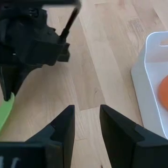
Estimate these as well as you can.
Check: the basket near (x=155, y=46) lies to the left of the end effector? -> No.
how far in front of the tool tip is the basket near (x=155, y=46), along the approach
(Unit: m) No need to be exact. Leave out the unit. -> 0.17
